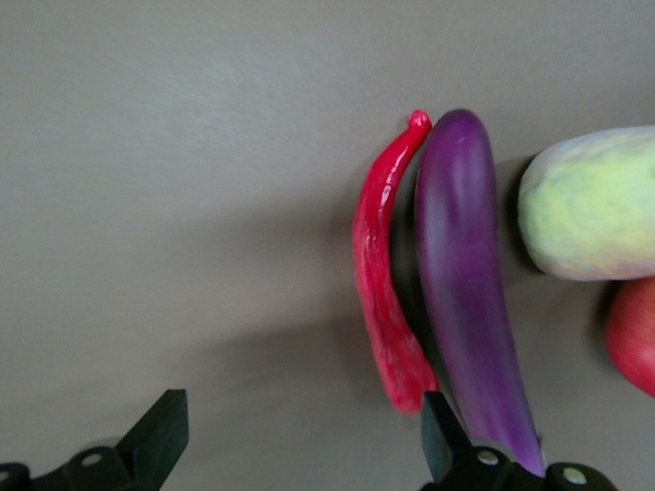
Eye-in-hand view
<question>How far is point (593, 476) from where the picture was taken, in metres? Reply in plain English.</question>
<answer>Point (593, 476) is at a depth of 0.094 m.</answer>
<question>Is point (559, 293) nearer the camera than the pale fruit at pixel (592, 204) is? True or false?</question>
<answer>false</answer>
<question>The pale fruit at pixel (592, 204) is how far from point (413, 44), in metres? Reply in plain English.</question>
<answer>The Euclidean distance from point (413, 44) to the pale fruit at pixel (592, 204) measures 0.112 m.</answer>
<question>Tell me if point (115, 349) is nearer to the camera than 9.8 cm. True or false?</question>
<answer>false</answer>
